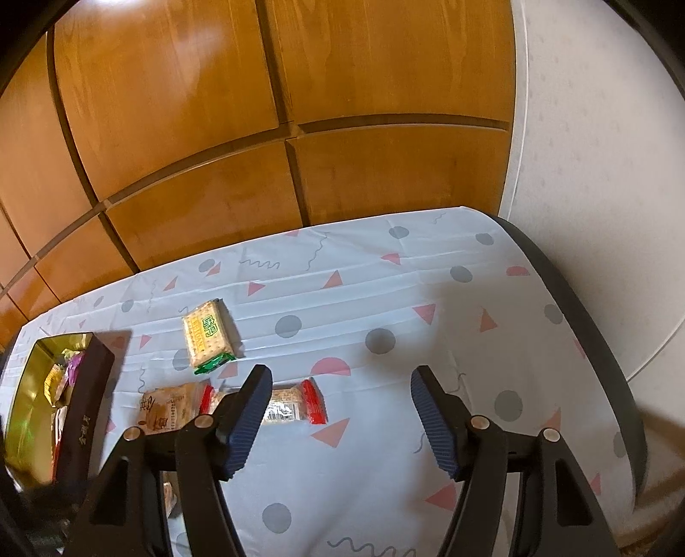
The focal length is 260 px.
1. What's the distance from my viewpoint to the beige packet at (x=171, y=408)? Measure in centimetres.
20.8 centimetres
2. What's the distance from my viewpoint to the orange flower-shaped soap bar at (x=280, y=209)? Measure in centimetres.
The camera can't see the orange flower-shaped soap bar from here.
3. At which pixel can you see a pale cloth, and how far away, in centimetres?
(x=385, y=300), 30.3 centimetres
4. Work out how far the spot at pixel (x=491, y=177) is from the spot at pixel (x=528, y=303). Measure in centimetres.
28.5 centimetres
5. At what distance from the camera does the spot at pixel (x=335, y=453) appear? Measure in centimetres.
19.4 centimetres
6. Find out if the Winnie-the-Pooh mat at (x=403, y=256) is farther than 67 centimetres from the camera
I can't answer that: there isn't a Winnie-the-Pooh mat in the photo.
